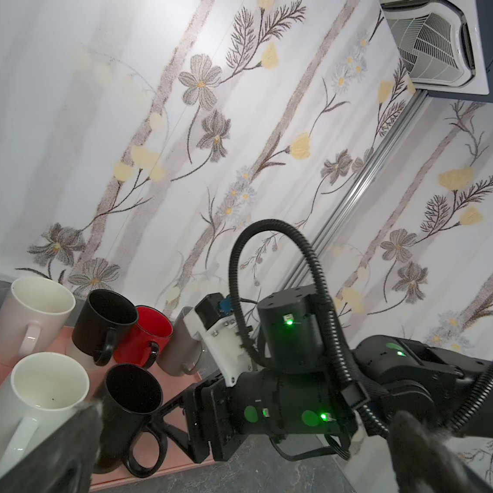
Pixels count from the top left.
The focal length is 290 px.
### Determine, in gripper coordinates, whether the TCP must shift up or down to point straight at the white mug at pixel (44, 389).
Down

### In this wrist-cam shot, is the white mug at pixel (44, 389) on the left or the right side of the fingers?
Left

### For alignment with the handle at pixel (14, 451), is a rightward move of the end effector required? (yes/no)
No

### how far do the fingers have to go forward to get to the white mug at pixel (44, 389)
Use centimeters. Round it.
Roughly 19 centimeters

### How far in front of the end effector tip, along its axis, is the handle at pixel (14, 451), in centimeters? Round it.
Roughly 11 centimeters

